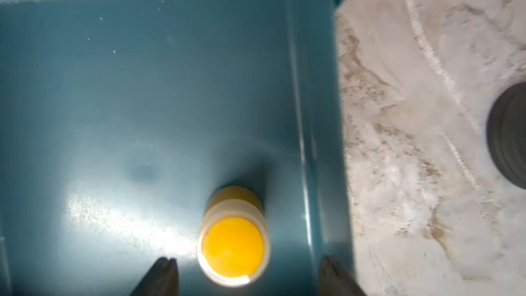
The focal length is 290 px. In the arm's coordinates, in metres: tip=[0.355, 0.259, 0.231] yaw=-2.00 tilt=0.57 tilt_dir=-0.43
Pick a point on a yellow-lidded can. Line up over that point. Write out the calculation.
Yellow-lidded can: pixel (233, 241)
Where the gripper would land: (250, 236)
Offset right in the image ~ -0.008 m
Offset up in the image ~ -0.002 m
Image right, in the arm's axes = (cos(yaw), sin(yaw)) = (cos(-2.00), sin(-2.00)) = (-0.416, -0.909)
Image up, in the arm's axes = (-sin(yaw), cos(yaw)) = (0.909, -0.416)
Move = offset right * image right + offset up * image up = -0.008 * (-0.416, -0.909) + (-0.002) * (0.909, -0.416) = (0.002, 0.008) m
New position = tip + move = (0.355, 0.259) + (0.002, 0.008) = (0.357, 0.267) m
Length of the move = sqrt(0.002**2 + 0.008**2) = 0.008 m
Lined up to begin with (within 0.02 m)? 0.008 < 0.02, so yes
